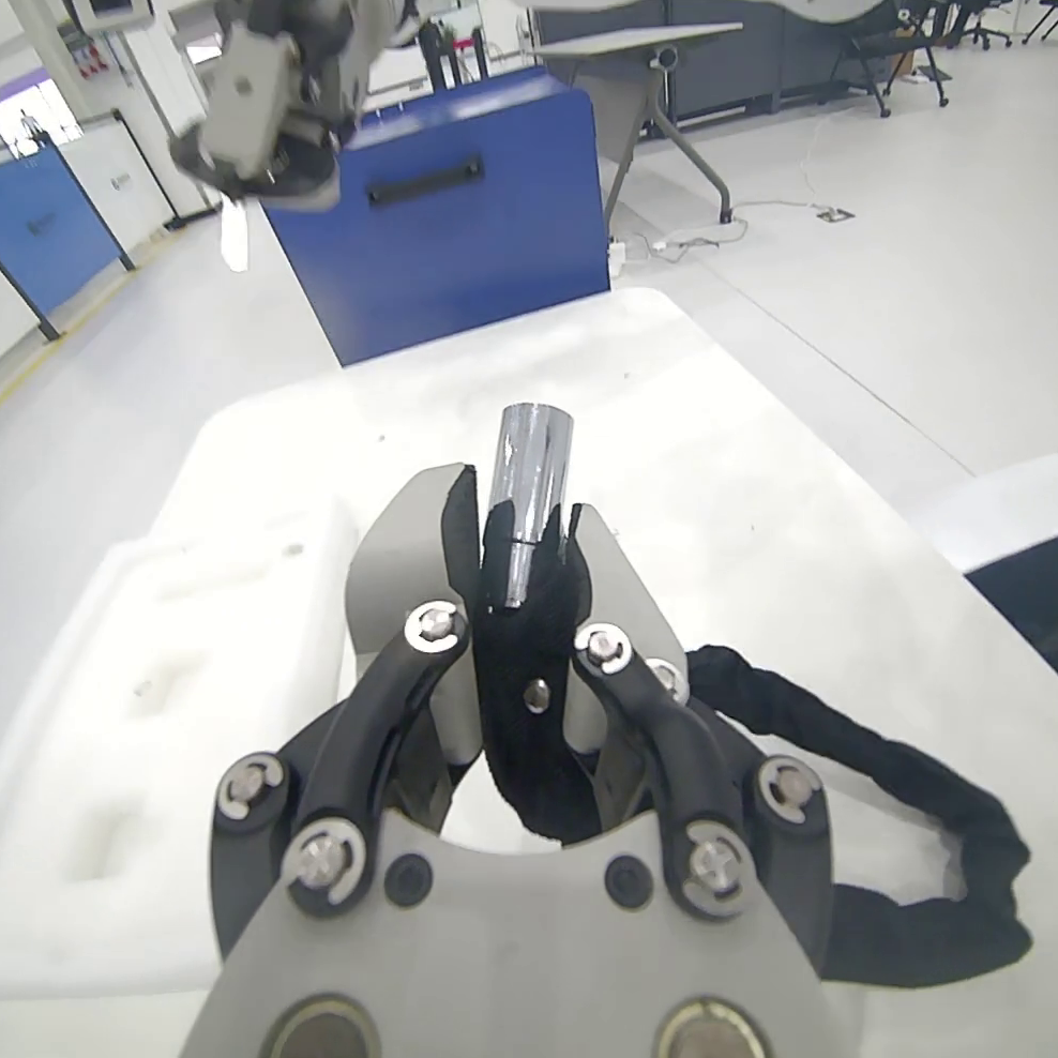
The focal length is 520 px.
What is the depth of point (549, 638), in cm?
11.3
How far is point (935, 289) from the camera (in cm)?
164.5
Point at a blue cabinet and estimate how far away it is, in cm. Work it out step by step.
Position in the image: (448, 214)
Edges: (287, 258), (598, 169)
Size in the image = √((598 - 287)² + (258 - 169)²) = 323 px
True size ≈ 40.1 cm
Depth = focal length · true size / size in the image = 520 · 40.1 / 323 = 64.6 cm
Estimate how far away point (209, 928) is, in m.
0.200
